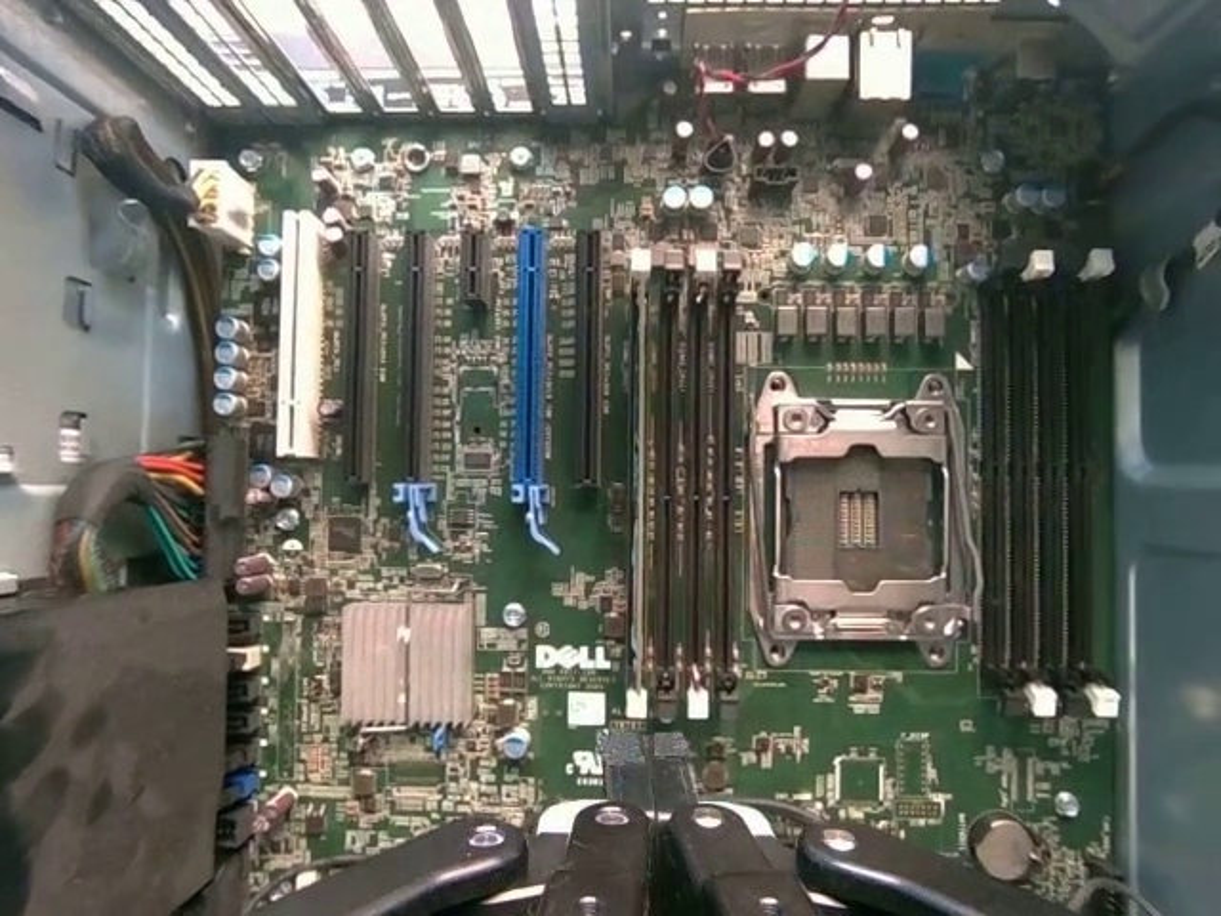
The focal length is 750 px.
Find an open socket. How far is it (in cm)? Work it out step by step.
Pixel: (851, 506)
Edges: (860, 399), (860, 640)
Apparent size = 640 − 399 = 241 px
Actual size ≈ 8.4 cm
Distance = focal length × actual size ÷ apparent size = 750 × 8.4 ÷ 241 = 26.1 cm
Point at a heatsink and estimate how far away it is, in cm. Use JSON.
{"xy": [405, 663], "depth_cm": 26.1}
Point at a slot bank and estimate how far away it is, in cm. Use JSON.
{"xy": [691, 478], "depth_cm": 26.8}
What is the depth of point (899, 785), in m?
0.264
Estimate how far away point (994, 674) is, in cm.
25.6
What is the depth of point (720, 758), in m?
0.265
